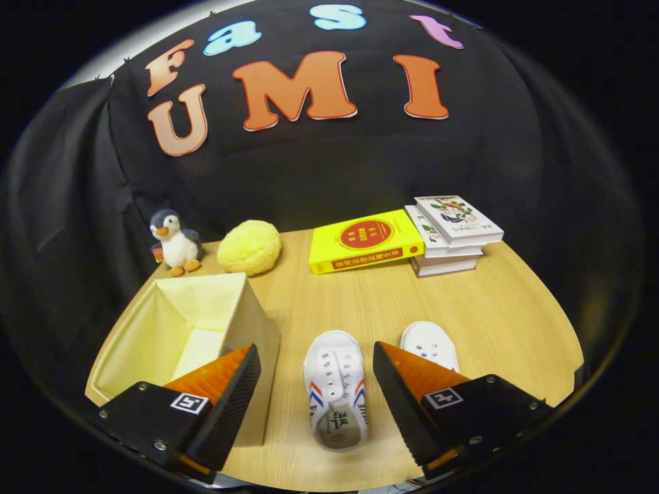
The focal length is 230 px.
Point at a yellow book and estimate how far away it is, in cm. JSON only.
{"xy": [364, 240], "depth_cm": 50.7}
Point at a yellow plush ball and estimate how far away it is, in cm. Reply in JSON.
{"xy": [249, 248], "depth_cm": 50.2}
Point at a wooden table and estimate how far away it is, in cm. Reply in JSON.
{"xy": [388, 302], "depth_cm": 40.0}
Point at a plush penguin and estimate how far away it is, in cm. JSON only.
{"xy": [176, 241], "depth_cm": 57.5}
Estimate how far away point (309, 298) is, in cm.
44.9
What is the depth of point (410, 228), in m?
0.48
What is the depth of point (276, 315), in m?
0.42
